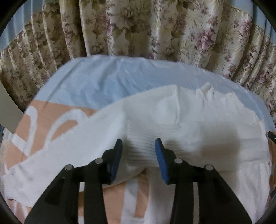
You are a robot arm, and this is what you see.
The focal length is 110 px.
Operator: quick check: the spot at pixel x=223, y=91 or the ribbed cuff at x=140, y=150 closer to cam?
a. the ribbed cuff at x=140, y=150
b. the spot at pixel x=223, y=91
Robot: a.
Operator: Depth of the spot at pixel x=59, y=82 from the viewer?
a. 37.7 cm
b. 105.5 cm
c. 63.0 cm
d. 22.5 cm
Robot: d.
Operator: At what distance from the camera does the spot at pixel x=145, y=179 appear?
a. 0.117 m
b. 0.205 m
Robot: a.
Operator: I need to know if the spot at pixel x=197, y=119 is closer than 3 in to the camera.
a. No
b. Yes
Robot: a.
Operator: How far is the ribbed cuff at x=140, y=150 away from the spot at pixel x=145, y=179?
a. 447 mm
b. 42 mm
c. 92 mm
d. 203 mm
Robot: b.
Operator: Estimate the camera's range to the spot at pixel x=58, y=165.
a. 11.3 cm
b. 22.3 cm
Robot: a.
